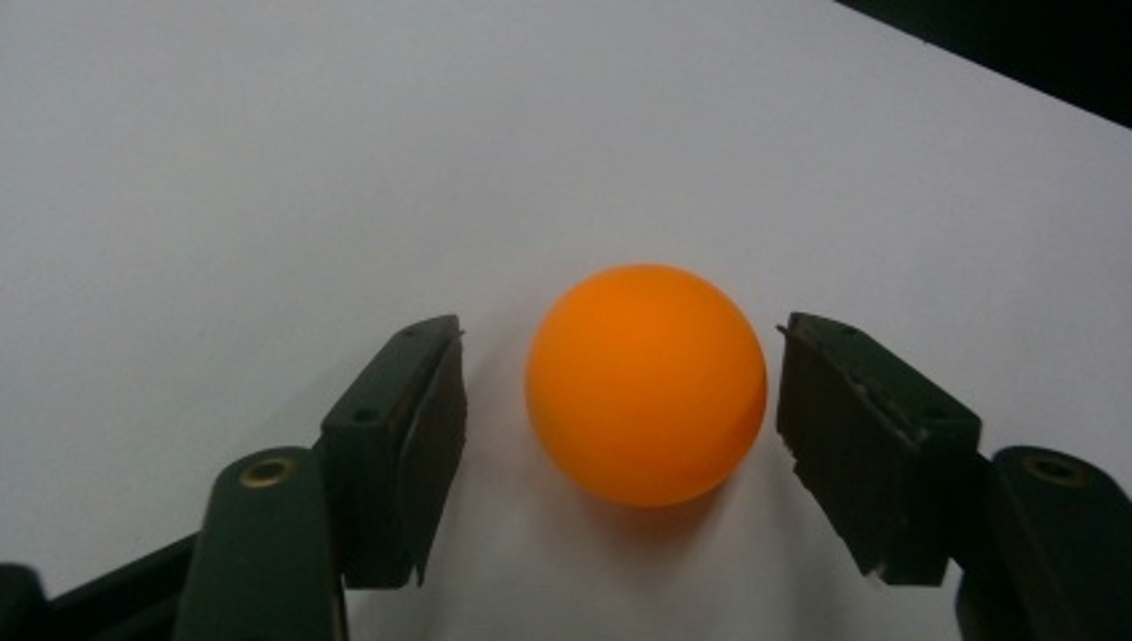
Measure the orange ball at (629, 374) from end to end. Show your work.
Actual size ≈ 3.7 cm
Edge pixels: (544, 318), (746, 453)
Size in the image = √((746 - 544)² + (453 - 318)²) = 243 px
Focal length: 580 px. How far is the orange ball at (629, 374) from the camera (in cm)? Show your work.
Depth = focal length · actual size / size in the image = 580 · 3.7 / 243 = 8.8 cm
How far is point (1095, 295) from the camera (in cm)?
15.2
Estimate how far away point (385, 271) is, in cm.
12.7
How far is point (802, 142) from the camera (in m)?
0.17
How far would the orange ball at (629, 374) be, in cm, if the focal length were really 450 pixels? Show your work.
Depth = focal length · actual size / size in the image = 450 · 3.7 / 243 = 6.9 cm
